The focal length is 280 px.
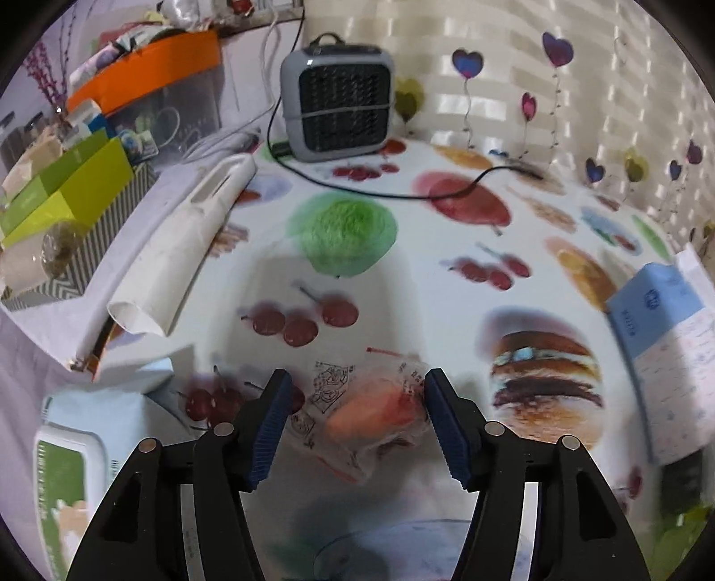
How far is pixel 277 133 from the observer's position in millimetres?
305

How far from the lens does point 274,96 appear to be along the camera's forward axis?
35.8 centimetres

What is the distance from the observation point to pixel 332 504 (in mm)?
101

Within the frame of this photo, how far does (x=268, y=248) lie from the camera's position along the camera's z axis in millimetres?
195

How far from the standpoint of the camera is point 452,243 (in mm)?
196

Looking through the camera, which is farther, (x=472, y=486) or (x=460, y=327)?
(x=460, y=327)

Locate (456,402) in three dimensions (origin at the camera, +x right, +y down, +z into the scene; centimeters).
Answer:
(3.5, 3.5, 8.9)

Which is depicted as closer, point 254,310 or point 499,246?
point 254,310

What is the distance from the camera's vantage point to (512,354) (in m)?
0.142

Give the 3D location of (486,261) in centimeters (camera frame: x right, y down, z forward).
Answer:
(9.6, -3.1, 18.6)

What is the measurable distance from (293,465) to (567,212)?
13.92 inches

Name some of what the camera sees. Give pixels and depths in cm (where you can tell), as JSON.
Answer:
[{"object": "crinkled clear packet", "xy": [370, 415]}, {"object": "boxy grey heater", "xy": [338, 103], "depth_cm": 21.8}]

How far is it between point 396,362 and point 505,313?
3.17 inches

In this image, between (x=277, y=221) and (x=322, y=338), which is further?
(x=277, y=221)

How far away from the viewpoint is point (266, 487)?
10.4 cm

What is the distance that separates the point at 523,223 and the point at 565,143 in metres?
0.330

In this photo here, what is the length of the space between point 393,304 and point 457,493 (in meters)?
0.112

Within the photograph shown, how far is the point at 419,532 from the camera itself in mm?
91
